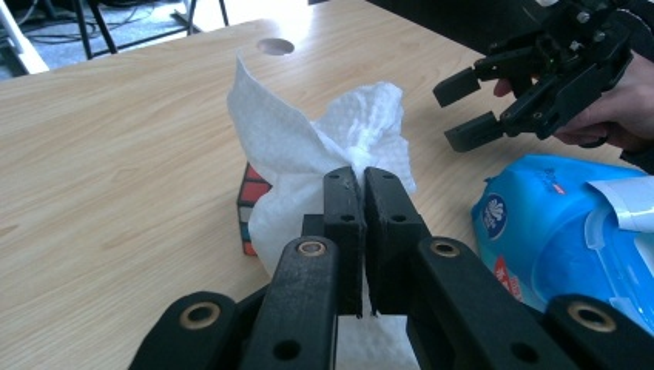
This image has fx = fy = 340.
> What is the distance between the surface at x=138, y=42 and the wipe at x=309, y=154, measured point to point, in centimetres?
174.8
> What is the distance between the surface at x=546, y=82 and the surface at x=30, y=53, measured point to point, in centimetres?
184.0
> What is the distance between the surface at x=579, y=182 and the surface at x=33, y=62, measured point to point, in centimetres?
180.9
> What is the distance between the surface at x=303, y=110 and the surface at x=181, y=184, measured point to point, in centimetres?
14.8
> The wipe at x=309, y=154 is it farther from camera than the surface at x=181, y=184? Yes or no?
No
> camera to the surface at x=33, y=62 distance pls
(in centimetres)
132.9
